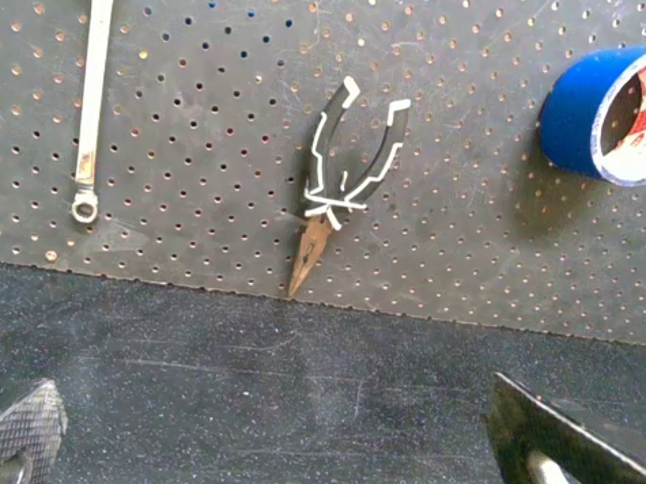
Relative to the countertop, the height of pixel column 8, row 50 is 15 centimetres.
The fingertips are 15 centimetres off the countertop.
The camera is 23 centimetres above the countertop.
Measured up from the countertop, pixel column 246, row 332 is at 0 centimetres.
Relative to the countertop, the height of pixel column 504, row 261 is 7 centimetres.
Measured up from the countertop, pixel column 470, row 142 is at 16 centimetres.
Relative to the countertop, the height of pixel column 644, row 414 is 0 centimetres.
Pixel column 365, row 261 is 5 centimetres above the countertop.
